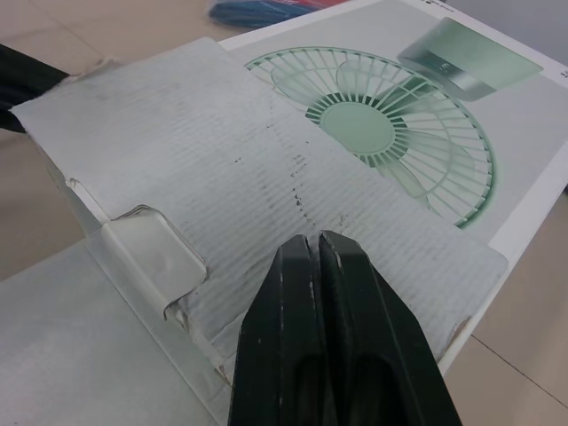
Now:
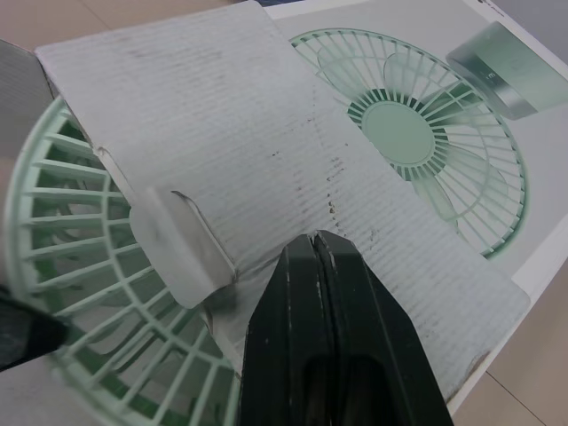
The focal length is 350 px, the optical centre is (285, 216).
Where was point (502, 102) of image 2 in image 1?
[458, 87]
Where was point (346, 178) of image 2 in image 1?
[309, 173]
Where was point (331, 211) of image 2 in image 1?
[298, 203]
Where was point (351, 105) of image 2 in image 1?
[308, 110]
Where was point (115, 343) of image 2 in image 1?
moved
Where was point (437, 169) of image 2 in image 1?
[401, 154]
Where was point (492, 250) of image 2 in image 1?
[465, 220]
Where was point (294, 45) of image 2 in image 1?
[248, 69]
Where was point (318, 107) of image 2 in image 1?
[275, 116]
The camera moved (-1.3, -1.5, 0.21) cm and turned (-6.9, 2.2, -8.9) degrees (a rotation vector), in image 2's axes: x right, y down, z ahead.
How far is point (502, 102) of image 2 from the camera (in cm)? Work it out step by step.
Same point in image 1: (458, 87)
Lens distortion: small
With the camera's turn undone = (458, 87) rotated by (6.9, -2.2, 8.9) degrees = (471, 69)
Shift in y = 69 − 102 = -33 px
Pixels from centre = 69 − 216 = -147 px
Depth = (focal length × move down − pixels from centre × move ahead) ÷ shift = (350 × (-1.5) − (-147) × 0.21) ÷ (-33) = (-525 − (-30.87)) ÷ (-33) = -494.13 ÷ (-33) = 15.0 cm
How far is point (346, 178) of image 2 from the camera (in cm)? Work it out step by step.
Same point in image 1: (309, 173)
Lens distortion: small
With the camera's turn undone = (309, 173) rotated by (6.9, -2.2, 8.9) degrees = (306, 133)
Shift in y = 133 − 178 = -45 px
Pixels from centre = 133 − 216 = -83 px
Depth = (focal length × move down − pixels from centre × move ahead) ÷ shift = (350 × (-1.5) − (-83) × 0.21) ÷ (-45) = (-525 − (-17.43)) ÷ (-45) = -507.57 ÷ (-45) = 11.3 cm
